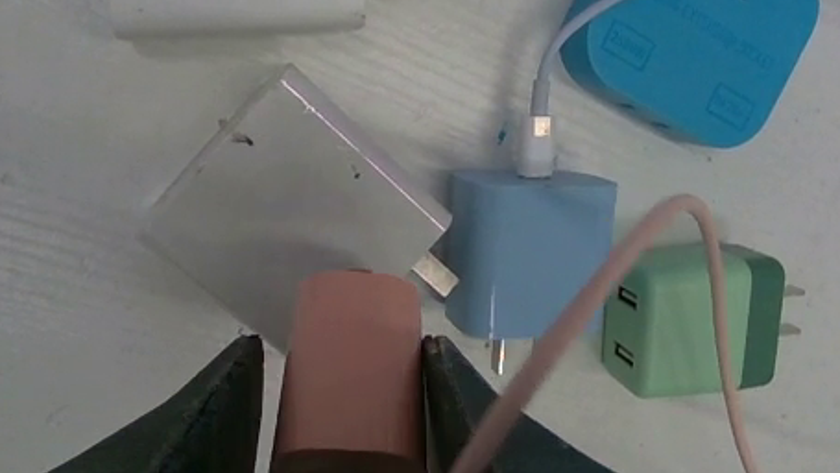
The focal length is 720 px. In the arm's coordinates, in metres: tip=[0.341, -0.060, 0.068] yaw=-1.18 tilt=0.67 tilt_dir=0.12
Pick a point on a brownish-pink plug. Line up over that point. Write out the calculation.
Brownish-pink plug: at (351, 425)
Spot straight below the gripper: (345, 346)
Offset right in the picture ≈ -0.004 m
Offset up in the picture ≈ -0.002 m
Picture right, in the arm's axes = (cos(yaw), sin(yaw)) = (cos(-1.18), sin(-1.18)) = (0.381, -0.925)
Picture up, in the arm's axes = (-sin(yaw), cos(yaw)) = (0.925, 0.381)
Move = offset right × picture right + offset up × picture up = -0.004 × (0.381, -0.925) + (-0.002) × (0.925, 0.381) = (-0.003, 0.003) m
Target = tip + move = (0.341, -0.060) + (-0.003, 0.003) = (0.338, -0.057) m
Length of the move = √((-0.003)² + 0.003²) = 0.004 m
Already lined up (within 0.02 m)? 0.004 < 0.02, so yes
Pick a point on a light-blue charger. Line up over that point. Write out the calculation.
Light-blue charger: at (530, 250)
Spot straight below the gripper: (345, 346)
Offset right in the picture ≈ 0.053 m
Offset up in the picture ≈ 0.012 m
Picture right, in the arm's axes = (cos(yaw), sin(yaw)) = (cos(-1.18), sin(-1.18)) = (0.381, -0.925)
Picture up, in the arm's axes = (-sin(yaw), cos(yaw)) = (0.925, 0.381)
Move = offset right × picture right + offset up × picture up = 0.053 × (0.381, -0.925) + 0.012 × (0.925, 0.381) = (0.031, -0.044) m
Target = tip + move = (0.341, -0.060) + (0.031, -0.044) = (0.372, -0.104) m
Length of the move = √(0.031² + (-0.044)²) = 0.054 m
Already lined up (within 0.02 m)? 0.054 ≥ 0.02, so no
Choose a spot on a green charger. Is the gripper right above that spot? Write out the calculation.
Green charger: at (696, 318)
Spot straight below the gripper: (345, 346)
Offset right in the picture ≈ 0.107 m
Offset up in the picture ≈ -0.011 m (measured in the arm's xy plane; from this camera angle, the point appears above the landing spot)
Picture right, in the arm's axes = (cos(yaw), sin(yaw)) = (cos(-1.18), sin(-1.18)) = (0.381, -0.925)
Picture up, in the arm's axes = (-sin(yaw), cos(yaw)) = (0.925, 0.381)
Move = offset right × picture right + offset up × picture up = 0.107 × (0.381, -0.925) + (-0.011) × (0.925, 0.381) = (0.031, -0.103) m
Target = tip + move = (0.341, -0.060) + (0.031, -0.103) = (0.372, -0.163) m
Length of the move = √(0.031² + (-0.103)²) = 0.108 m
Lined up (within 0.02 m)? 0.108 ≥ 0.02, so no
